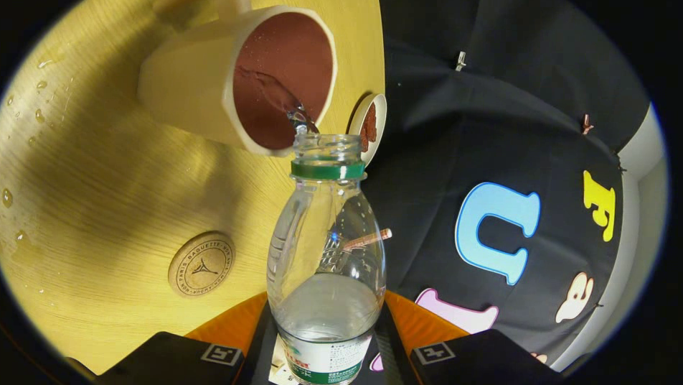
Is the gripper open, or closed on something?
Closed on something
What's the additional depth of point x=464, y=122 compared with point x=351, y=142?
Approx. 0.615 meters
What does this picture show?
A gripper holds a clear plastic bottle while water is poured into it from a tilted cup with a reddish-brown inside, above a wooden surface and a black cloth with colourful letters.
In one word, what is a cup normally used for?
Drinking
